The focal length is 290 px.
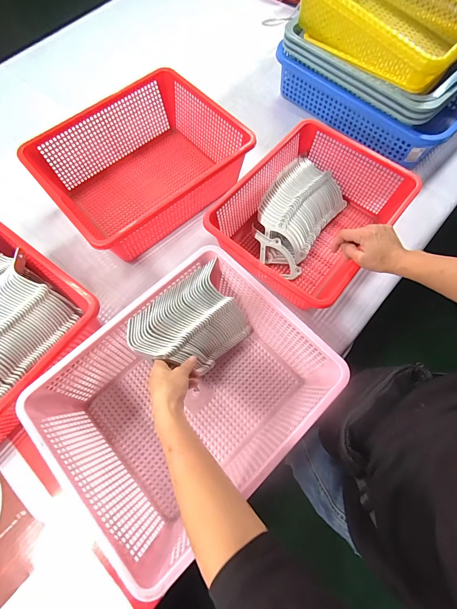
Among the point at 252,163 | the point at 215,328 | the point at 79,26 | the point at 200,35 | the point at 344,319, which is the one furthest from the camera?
the point at 200,35

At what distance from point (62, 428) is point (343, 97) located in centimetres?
86.5

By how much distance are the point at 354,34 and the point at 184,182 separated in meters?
0.456

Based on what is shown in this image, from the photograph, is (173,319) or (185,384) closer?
(185,384)

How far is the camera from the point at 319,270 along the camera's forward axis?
614 mm

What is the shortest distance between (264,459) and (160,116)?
774mm

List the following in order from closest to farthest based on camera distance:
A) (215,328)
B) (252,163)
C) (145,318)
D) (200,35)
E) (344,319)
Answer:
(145,318), (215,328), (344,319), (252,163), (200,35)

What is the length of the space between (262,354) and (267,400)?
0.270 ft

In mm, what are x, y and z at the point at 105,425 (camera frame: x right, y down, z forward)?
(-215, 211, 508)

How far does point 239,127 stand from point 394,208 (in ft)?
1.173

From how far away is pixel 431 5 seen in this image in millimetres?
658

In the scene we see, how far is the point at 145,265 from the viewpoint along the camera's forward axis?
0.625m

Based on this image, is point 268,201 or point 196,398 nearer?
point 196,398

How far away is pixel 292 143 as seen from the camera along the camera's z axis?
24.44 inches

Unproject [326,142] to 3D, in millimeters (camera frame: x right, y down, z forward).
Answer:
(206, -344, 616)

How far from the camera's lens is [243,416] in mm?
511

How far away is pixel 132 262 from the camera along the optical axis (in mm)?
625

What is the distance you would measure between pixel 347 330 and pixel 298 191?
30.5cm

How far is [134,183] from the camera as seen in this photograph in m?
0.704

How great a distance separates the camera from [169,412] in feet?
1.188

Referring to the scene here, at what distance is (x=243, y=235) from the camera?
63.1 cm

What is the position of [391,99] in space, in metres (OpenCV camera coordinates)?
(0.331, -0.418, 0.593)
